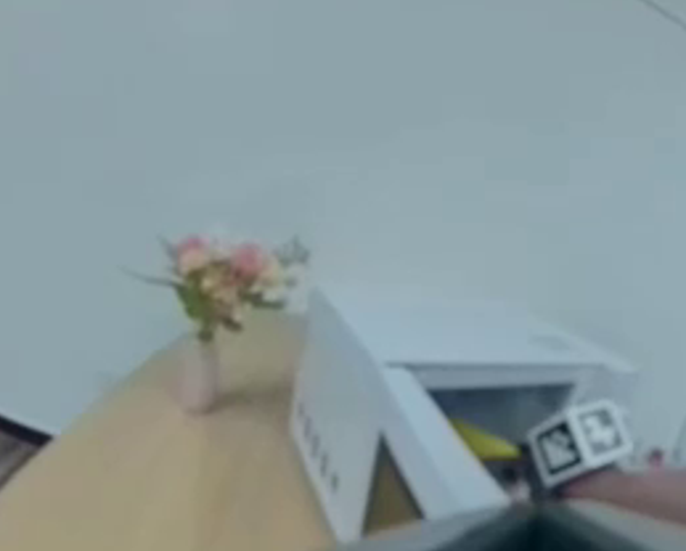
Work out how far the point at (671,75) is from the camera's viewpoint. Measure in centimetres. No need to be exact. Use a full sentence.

From the lens, the point at (671,75) is about 102cm away.

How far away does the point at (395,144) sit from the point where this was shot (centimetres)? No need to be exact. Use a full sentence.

From the lens, the point at (395,144) is about 116cm away.

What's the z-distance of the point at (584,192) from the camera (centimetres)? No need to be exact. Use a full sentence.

The point at (584,192) has a depth from the camera of 112cm.

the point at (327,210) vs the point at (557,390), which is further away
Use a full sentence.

Of the pair the point at (327,210) and the point at (557,390), the one farther out is the point at (327,210).

